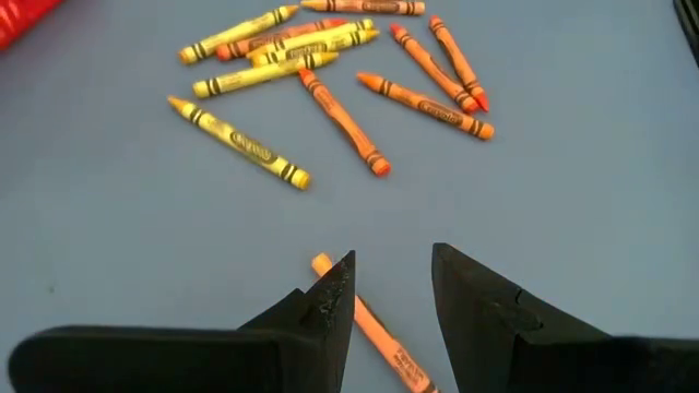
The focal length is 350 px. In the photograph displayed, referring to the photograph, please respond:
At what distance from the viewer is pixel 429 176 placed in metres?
0.196

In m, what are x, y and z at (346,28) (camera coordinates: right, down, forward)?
(-0.004, -0.115, 0.237)

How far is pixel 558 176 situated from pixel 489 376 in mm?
179

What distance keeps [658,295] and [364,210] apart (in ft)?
0.522

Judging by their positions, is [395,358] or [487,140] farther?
[487,140]

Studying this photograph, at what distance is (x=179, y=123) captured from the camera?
0.188 metres

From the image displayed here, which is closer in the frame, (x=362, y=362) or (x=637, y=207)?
(x=362, y=362)

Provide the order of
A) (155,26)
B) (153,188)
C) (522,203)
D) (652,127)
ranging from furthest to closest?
(652,127)
(155,26)
(522,203)
(153,188)

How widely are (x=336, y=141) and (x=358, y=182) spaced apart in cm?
2.9

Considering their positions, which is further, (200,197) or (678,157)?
(678,157)

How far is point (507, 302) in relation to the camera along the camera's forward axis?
0.220 feet

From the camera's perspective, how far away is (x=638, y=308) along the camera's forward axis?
17.6cm

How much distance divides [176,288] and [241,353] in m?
0.133

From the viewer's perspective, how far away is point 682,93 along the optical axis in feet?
0.873

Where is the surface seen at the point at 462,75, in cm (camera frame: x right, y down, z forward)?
(7.3, -8.3, 23.5)

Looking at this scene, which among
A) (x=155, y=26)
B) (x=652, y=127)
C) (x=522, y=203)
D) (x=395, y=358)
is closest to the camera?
(x=395, y=358)

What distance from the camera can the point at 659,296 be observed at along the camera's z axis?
0.181 meters

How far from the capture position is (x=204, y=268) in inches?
6.08

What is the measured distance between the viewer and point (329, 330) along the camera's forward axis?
0.203 feet

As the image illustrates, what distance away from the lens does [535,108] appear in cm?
23.6

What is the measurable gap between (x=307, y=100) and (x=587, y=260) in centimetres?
17.7

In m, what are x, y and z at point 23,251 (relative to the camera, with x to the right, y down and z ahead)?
(-0.138, 0.022, 0.146)

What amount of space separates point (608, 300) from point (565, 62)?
182 millimetres
